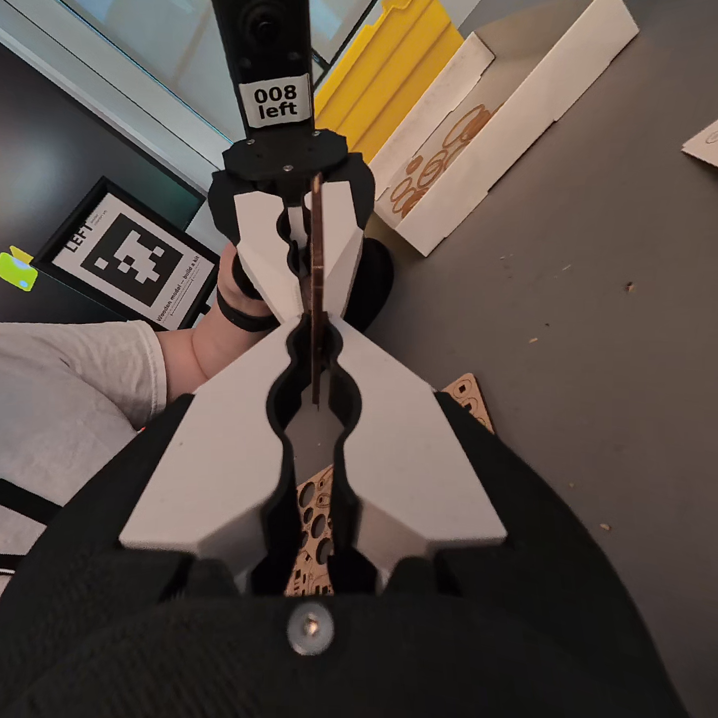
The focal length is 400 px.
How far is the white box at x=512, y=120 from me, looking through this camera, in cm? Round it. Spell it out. twenty-five centimetres
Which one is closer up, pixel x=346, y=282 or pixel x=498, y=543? pixel x=498, y=543
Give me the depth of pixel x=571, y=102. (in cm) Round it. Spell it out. twenty-five centimetres
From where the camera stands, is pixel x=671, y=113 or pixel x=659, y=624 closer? pixel x=659, y=624
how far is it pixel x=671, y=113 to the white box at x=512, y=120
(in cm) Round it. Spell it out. eight centimetres
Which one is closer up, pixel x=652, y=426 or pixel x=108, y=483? pixel x=108, y=483
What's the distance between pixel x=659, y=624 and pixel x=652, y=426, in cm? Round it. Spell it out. five centimetres
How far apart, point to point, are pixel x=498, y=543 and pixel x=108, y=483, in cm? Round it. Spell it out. seven centimetres
